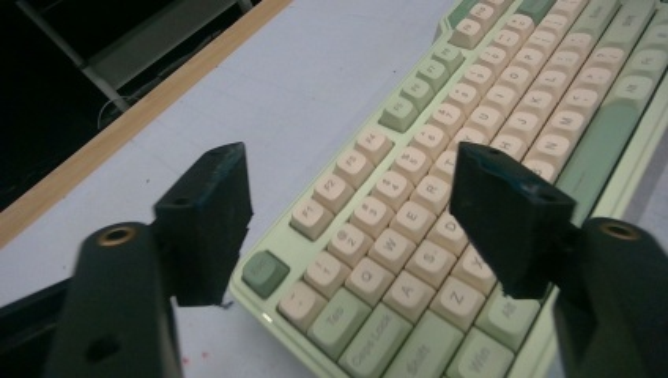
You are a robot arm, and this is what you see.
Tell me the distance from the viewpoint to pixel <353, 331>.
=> Around 15.0 centimeters.
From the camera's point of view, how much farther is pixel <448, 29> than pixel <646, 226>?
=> Pixel <448, 29> is 8.5 centimeters farther back.
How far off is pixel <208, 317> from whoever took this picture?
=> I'd estimate 20.5 centimeters.
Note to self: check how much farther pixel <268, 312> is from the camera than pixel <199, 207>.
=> My estimate is 9.4 centimeters.
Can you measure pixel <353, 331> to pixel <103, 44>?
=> I'd say 162.9 centimeters.
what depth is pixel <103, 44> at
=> About 133.6 centimeters from the camera.
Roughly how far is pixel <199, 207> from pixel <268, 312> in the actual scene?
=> Approximately 10.9 centimeters.
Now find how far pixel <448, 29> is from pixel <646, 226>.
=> Close to 17.5 centimeters.
